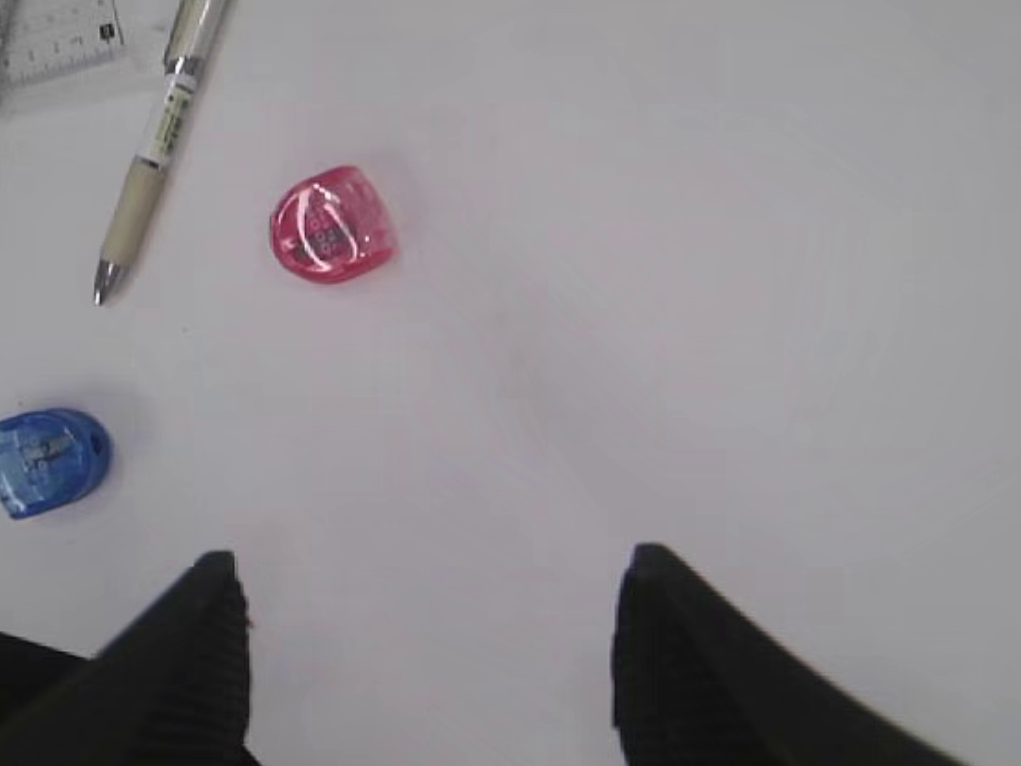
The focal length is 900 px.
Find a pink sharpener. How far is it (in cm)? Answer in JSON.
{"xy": [333, 226], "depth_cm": 31.8}
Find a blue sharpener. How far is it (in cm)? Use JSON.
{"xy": [48, 460], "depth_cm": 32.6}
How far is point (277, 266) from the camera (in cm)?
33.5
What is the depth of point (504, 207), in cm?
33.0
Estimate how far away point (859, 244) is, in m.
0.323
